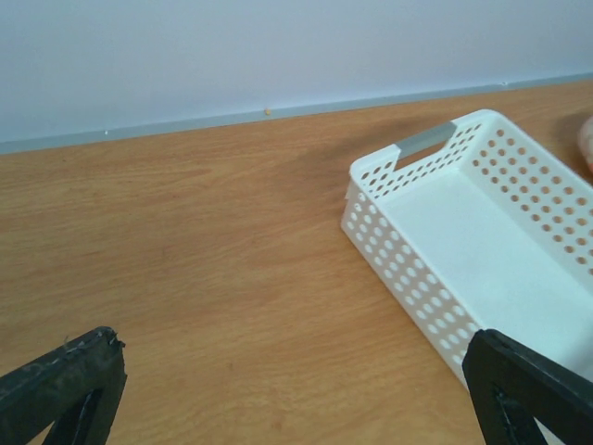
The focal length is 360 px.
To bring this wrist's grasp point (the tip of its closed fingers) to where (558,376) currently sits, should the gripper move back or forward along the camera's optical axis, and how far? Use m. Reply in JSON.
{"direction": "back", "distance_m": 0.030}

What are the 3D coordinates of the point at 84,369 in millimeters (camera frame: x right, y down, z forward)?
(-45, 32, 77)

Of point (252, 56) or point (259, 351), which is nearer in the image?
point (259, 351)

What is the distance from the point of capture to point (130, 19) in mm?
347

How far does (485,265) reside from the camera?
37.6cm

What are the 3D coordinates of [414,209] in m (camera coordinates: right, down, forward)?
(0.135, -0.012, 0.405)

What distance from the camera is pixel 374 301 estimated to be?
34.2cm

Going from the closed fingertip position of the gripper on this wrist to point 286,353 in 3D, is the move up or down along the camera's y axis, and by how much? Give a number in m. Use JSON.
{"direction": "down", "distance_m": 0.079}

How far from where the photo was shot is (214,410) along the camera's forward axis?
0.276 meters

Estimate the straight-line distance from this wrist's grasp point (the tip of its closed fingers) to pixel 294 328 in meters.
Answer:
0.232

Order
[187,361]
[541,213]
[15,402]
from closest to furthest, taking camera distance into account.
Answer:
1. [15,402]
2. [187,361]
3. [541,213]

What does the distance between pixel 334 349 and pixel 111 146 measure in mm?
322

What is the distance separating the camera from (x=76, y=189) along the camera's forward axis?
0.369 metres

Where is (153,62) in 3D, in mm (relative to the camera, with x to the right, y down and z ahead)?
(-152, -170, 389)

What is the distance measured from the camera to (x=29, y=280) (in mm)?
311

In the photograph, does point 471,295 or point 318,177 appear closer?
point 471,295

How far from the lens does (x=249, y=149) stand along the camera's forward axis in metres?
0.431

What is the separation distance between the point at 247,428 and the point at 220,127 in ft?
1.071

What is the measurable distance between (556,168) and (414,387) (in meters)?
0.260

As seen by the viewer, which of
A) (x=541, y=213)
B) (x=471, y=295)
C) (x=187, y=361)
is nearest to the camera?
(x=187, y=361)

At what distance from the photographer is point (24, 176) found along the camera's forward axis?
369mm

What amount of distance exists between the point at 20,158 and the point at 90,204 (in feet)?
0.325

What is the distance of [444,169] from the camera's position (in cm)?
43.4

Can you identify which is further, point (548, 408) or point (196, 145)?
point (196, 145)

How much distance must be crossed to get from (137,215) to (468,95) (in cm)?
50.7

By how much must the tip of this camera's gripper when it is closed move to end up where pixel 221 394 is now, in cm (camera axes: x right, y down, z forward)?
(-5.7, 10.3, 18.7)

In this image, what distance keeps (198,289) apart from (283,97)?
0.928 ft
